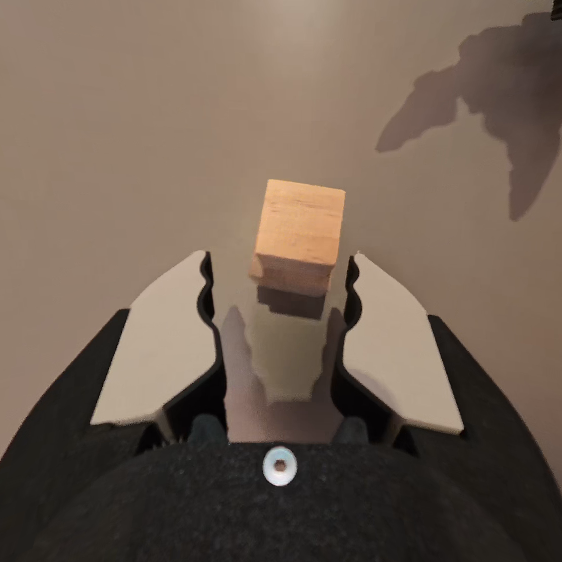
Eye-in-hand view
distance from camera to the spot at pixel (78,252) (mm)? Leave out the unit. 225
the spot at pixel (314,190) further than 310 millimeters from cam No
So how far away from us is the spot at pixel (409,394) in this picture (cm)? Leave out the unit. 6.6
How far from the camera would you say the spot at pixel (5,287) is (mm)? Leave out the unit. 221
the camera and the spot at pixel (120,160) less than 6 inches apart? No
